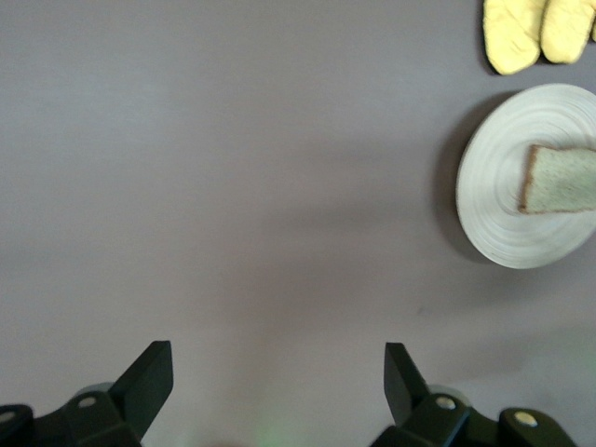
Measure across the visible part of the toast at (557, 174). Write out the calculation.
Actual size ≈ 10.5 cm
Endpoints: (557, 150), (557, 212)
Size in the image = 212 - 150 = 62 px
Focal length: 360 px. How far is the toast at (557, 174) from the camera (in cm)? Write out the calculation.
Distance = focal length * actual size / size in the image = 360 * 10.5 / 62 = 61.0 cm
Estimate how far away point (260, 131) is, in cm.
52.5
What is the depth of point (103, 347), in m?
0.572
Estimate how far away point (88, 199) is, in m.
0.508
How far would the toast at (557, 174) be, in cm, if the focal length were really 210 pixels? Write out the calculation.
Distance = focal length * actual size / size in the image = 210 * 10.5 / 62 = 35.6 cm
